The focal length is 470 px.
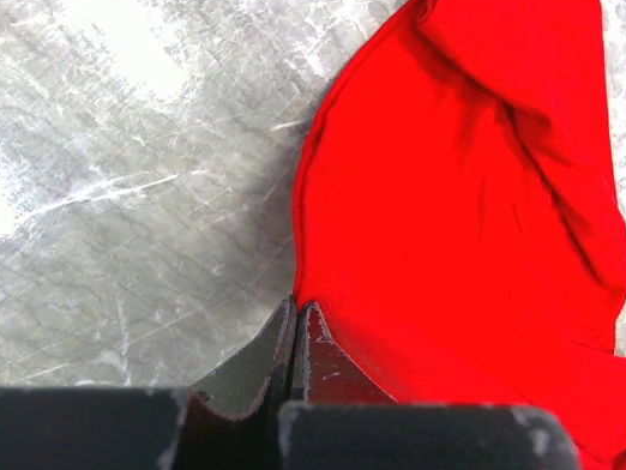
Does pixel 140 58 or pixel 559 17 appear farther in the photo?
pixel 559 17

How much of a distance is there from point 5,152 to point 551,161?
0.277m

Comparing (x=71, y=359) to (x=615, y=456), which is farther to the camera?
(x=615, y=456)

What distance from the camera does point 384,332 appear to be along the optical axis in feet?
0.820

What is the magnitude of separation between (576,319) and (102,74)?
0.332m

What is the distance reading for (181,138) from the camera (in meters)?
0.205

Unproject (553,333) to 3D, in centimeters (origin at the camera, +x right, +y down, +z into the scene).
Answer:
(16.7, 6.9, 31.9)

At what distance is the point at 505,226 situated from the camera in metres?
0.288

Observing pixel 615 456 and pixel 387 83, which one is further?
pixel 615 456

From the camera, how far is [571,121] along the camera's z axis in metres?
0.279

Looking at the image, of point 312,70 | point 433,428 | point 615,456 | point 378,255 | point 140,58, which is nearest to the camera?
point 433,428

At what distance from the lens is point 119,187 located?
0.653 ft

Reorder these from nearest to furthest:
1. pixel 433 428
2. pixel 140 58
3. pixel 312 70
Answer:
pixel 433 428
pixel 140 58
pixel 312 70

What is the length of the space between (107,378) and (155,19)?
0.518 ft

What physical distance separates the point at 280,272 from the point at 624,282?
0.251m

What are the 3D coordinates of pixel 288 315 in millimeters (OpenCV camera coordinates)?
(-7, 22, 127)

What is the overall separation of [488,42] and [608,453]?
36.5 centimetres

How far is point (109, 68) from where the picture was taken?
18.8cm

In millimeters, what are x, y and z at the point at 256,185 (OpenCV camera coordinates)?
(-27, -23, 224)

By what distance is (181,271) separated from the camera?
21.8cm

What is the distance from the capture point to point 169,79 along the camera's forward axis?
198mm

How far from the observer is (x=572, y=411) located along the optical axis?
35.2cm

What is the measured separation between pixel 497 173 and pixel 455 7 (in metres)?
0.098
